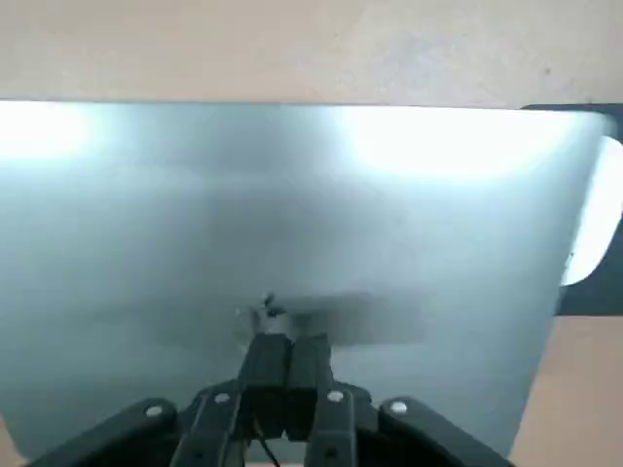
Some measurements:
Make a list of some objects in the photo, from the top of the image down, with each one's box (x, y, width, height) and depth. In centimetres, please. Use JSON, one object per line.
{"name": "black mouse pad", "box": [525, 103, 98, 213], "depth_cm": 29.9}
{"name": "white computer mouse", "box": [562, 137, 61, 149], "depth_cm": 25.3}

